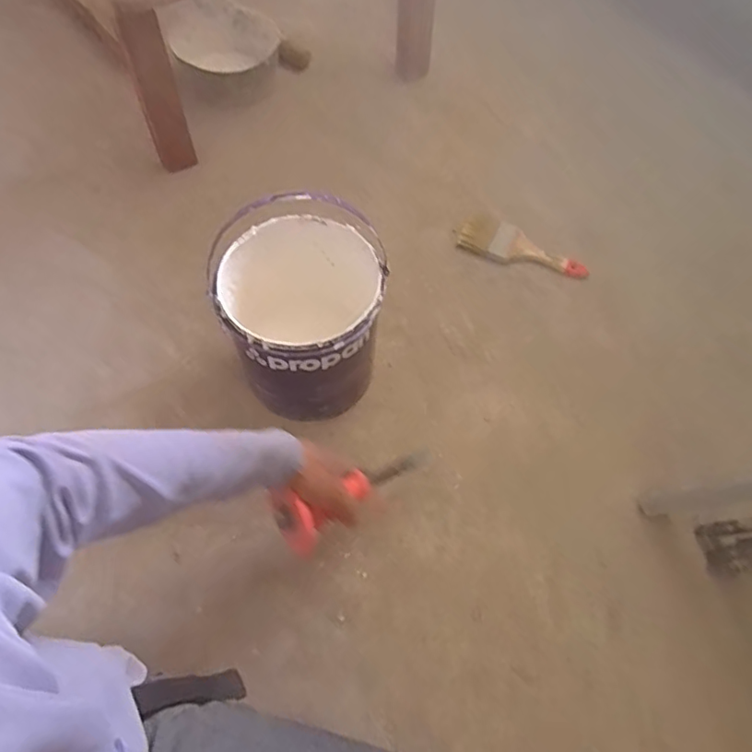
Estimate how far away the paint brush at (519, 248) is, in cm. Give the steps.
Edges: (461, 225), (587, 277)
Physical size across the view ≈ 21.7 cm
Apparent size = sqrt((587 - 461)^2 + (277 - 225)^2) = 136 px
Focal length ≈ 540 px
Depth = focal length * physical size / apparent size = 540 * 21.7 / 136 = 86.2 cm
